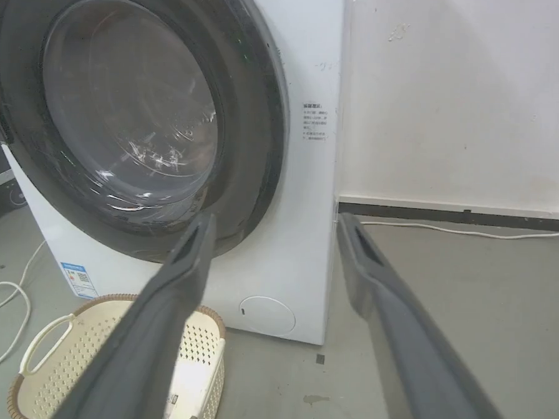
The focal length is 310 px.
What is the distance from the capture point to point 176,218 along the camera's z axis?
47.7 cm

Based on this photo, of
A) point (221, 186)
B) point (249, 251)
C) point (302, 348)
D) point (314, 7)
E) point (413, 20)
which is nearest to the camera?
point (314, 7)

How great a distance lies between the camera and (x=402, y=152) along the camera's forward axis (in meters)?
0.916

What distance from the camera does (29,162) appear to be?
1.609 ft

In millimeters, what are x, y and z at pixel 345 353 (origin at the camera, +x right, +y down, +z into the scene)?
(135, 295, 628)

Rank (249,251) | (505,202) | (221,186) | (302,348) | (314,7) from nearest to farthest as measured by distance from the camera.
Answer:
1. (314,7)
2. (221,186)
3. (249,251)
4. (302,348)
5. (505,202)

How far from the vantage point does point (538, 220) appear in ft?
3.009

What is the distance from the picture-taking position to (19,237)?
1.024 m

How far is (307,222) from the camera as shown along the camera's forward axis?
462 millimetres

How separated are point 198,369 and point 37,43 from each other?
609mm

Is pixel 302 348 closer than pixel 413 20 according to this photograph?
Yes

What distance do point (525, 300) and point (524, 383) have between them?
23.1 cm

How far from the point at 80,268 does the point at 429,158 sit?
96.4 centimetres

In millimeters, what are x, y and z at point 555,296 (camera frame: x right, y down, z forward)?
(660, 208, 726)

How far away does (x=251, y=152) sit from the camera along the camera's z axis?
38.0 cm

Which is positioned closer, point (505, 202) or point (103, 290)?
point (103, 290)

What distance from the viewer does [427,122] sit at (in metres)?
0.857

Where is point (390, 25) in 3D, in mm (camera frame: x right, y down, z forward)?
(280, -463, 760)

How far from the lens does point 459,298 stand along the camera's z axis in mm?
737

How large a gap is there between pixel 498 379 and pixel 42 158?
35.78 inches

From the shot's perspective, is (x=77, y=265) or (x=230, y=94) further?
(x=77, y=265)

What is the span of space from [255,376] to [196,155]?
0.434m

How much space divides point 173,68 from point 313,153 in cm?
23.3
